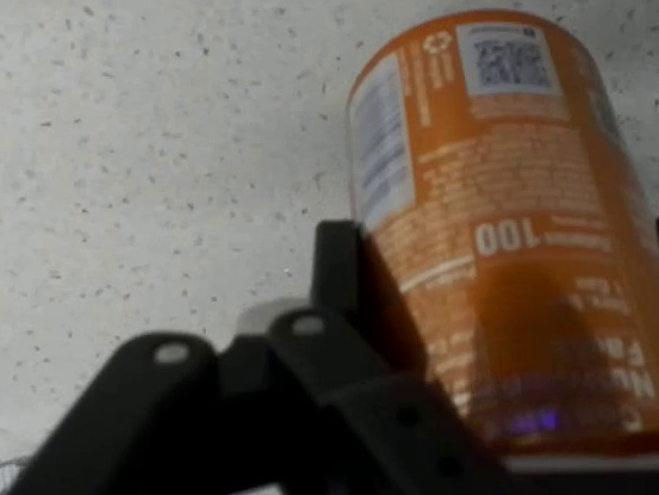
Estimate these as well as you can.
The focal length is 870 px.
Looking at this photo, what's the depth of the spot at pixel column 445, row 260 (inches)?
roughly 5.2 inches
Distance of the can at column 502, row 152 from the lens (inches)?
roughly 5.5 inches
